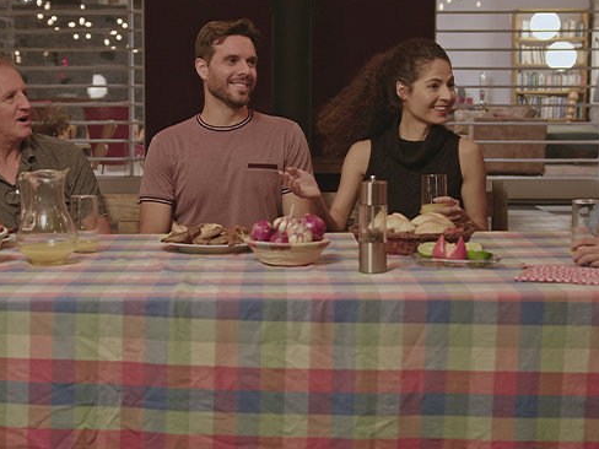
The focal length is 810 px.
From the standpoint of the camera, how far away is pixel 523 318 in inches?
61.9

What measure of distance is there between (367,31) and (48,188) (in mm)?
3678

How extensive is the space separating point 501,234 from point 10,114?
5.12ft

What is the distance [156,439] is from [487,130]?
260 inches

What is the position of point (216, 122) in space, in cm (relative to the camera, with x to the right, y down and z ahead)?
(-29, -36, 283)

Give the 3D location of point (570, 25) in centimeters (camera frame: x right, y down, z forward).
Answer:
(429, -318, 1330)

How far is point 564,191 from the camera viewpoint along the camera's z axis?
5.90 m

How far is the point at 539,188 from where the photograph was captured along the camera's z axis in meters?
5.98

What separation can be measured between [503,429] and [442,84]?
4.95 ft

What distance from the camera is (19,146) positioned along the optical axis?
2.67m

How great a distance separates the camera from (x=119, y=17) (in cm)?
1339

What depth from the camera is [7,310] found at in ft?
4.91

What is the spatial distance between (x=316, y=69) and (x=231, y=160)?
2.53m

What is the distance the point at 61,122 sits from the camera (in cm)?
380

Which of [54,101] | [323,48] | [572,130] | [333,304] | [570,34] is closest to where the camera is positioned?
[333,304]

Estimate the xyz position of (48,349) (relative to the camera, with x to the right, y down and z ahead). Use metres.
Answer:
(-0.47, 0.24, 1.51)

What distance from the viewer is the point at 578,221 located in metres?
1.99

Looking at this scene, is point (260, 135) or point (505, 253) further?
point (260, 135)

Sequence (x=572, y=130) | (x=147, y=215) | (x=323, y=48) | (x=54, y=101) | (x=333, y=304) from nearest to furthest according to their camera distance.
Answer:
(x=333, y=304) < (x=147, y=215) < (x=323, y=48) < (x=54, y=101) < (x=572, y=130)

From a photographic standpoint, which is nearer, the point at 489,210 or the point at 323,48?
the point at 489,210

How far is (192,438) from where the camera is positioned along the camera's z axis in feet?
5.01

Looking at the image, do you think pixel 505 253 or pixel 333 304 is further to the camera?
pixel 505 253

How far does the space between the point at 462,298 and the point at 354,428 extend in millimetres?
316
